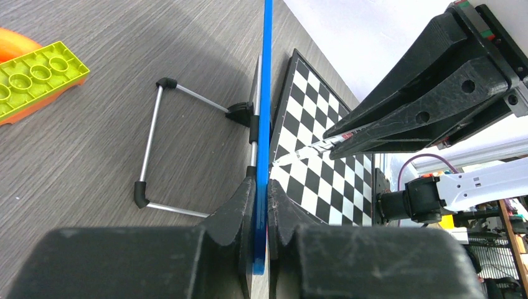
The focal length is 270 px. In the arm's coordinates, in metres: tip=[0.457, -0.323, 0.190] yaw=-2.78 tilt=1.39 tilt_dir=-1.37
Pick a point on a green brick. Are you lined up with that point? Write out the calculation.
Green brick: pixel (37, 74)
Where the gripper would land if lowered vertically: (147, 225)
Error right in the image ≈ -0.120 m
Error up in the image ≈ 0.099 m
Image right, in the arm's axes = (cos(yaw), sin(yaw)) = (cos(-2.78), sin(-2.78)) = (-0.935, -0.354)
Image up, in the arm's axes = (-sin(yaw), cos(yaw)) = (0.354, -0.935)
Move = error right × image right + error up × image up = -0.120 × (-0.935, -0.354) + 0.099 × (0.354, -0.935) = (0.147, -0.050) m
New position = tip + move = (0.457, -0.323) + (0.147, -0.050) = (0.604, -0.373) m
Length of the move = √(0.147² + (-0.050)²) = 0.155 m
Lined up (within 0.02 m)? 0.155 ≥ 0.02, so no
